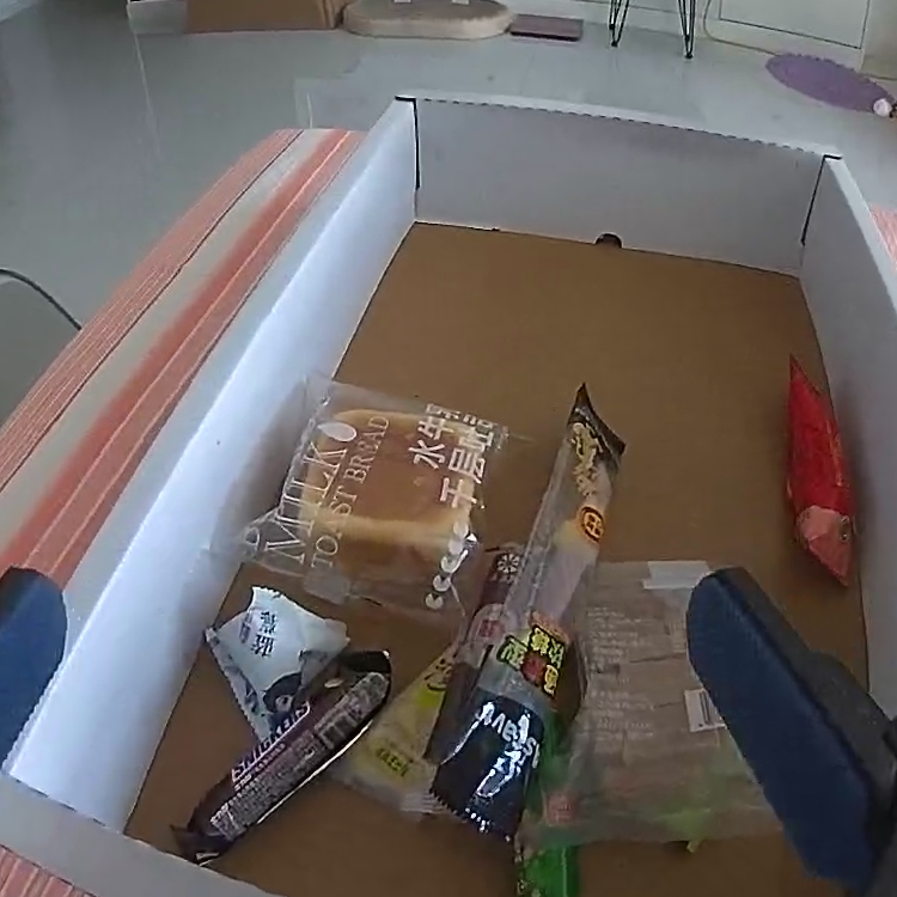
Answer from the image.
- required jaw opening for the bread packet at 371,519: 7.8 centimetres
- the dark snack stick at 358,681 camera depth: 25.9 centimetres
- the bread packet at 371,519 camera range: 28.1 centimetres
